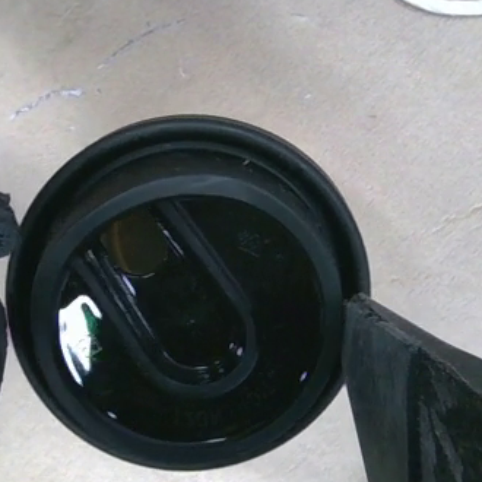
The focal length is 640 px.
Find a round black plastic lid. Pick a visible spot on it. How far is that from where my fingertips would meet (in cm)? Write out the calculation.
Where the fingertips would meet: pixel (171, 307), depth ≈ 15.0 cm
Round black plastic lid: pixel (190, 268), depth ≈ 14.0 cm
Ahead = object depth - fingertip depth = 14.0 - 15.0 = -1.0 cm
Right of the fingertips ≈ 0.4 cm
Down from the fingertips ≈ -1.0 cm
Straight-line distance = √(ahead² + right² + down²) = √((-1.0)² + 0.4² + (-1.0)²) = 1.5 cm
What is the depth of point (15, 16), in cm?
23.6
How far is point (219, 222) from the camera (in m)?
0.138
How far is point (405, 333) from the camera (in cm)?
11.4
